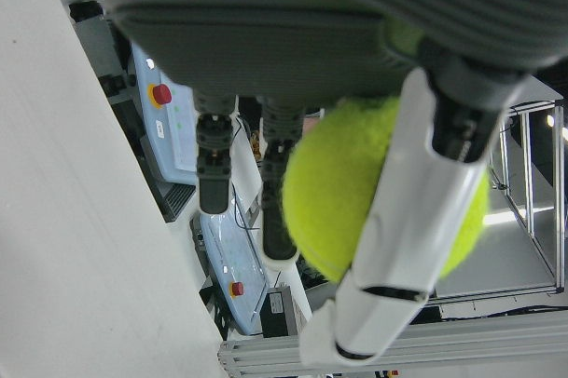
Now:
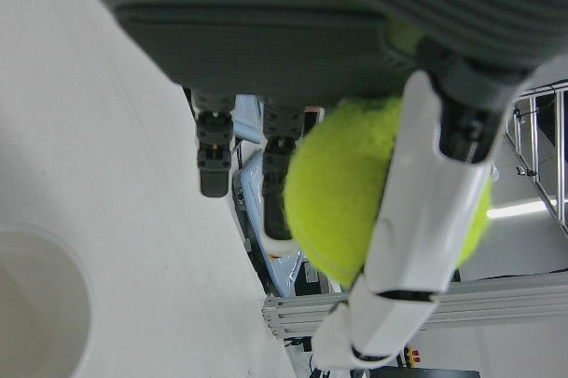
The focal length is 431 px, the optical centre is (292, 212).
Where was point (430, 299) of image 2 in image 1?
on the gripper
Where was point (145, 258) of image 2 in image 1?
[89, 324]
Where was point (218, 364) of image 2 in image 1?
out of view
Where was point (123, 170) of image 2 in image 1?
[66, 241]
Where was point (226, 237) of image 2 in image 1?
[178, 288]
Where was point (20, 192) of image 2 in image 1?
out of view
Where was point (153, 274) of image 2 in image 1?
[97, 338]
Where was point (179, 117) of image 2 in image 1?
[128, 177]
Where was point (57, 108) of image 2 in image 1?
out of view
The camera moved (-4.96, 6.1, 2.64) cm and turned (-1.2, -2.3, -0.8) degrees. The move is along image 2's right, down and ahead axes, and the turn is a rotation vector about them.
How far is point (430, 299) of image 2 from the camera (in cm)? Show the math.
Same point in image 1: it moves with the camera, so can't triangulate
Depth by eye ≈ 9.9 cm
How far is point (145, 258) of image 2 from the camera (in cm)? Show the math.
Same point in image 1: (89, 324)
Lens distortion: small
Without the rotation = (89, 324) rotated by (1.2, 2.3, 0.8) degrees = (109, 310)
Parallax in y = 310 − 258 = 52 px
Pixels from centre = 310 − 212 = 98 px
Depth = (focal length × move down − pixels from centre × move ahead) ÷ parallax = (431 × 6.1 − 98 × 2.64) ÷ 52 = (2629.1 − 258.72) ÷ 52 = 2370.38 ÷ 52 = 45.6 cm
